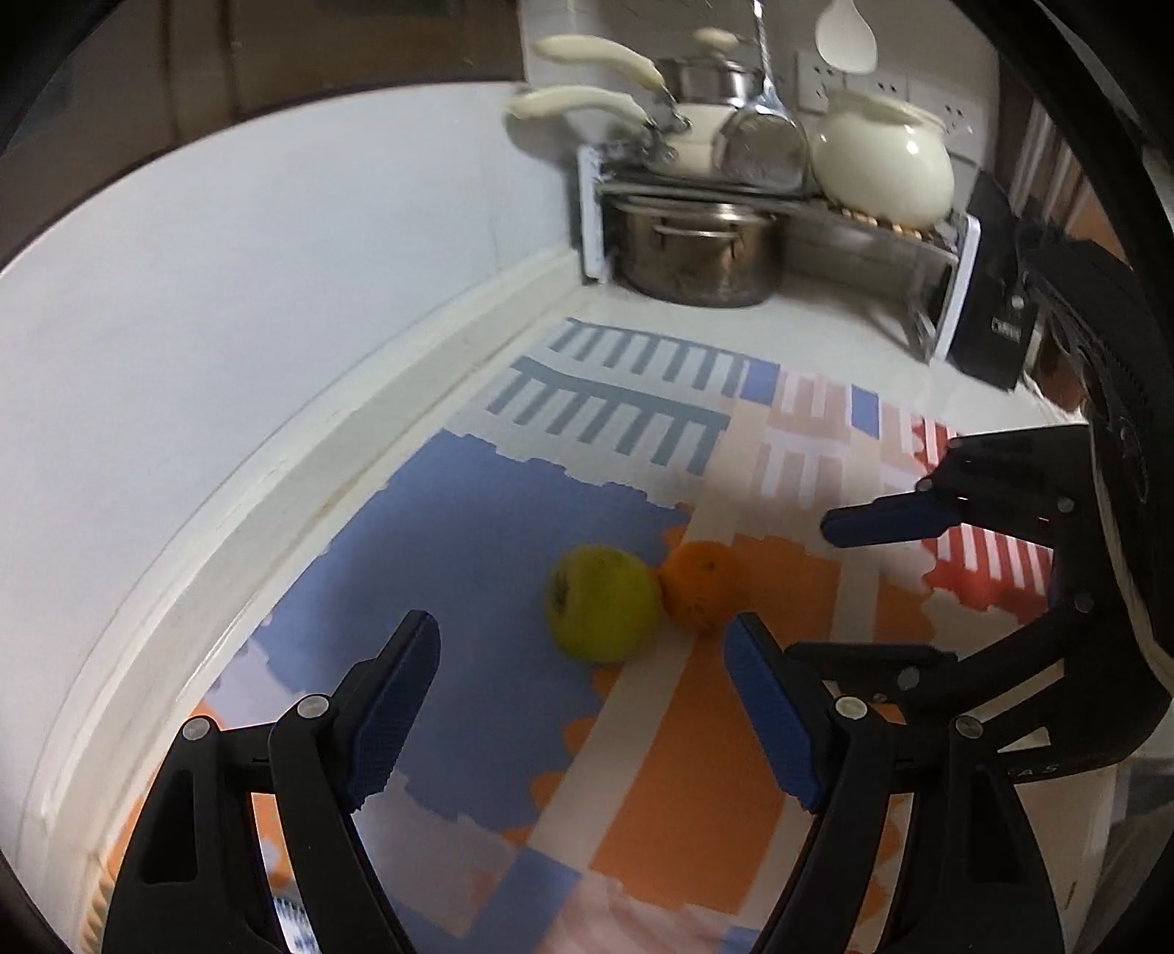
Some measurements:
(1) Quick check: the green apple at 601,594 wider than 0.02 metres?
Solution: Yes
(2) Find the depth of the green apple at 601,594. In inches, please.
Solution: Approximately 6.4 inches
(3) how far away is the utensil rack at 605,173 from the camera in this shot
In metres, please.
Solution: Approximately 0.376 metres
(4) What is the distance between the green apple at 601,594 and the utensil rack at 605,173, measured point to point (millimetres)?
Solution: Approximately 426 millimetres
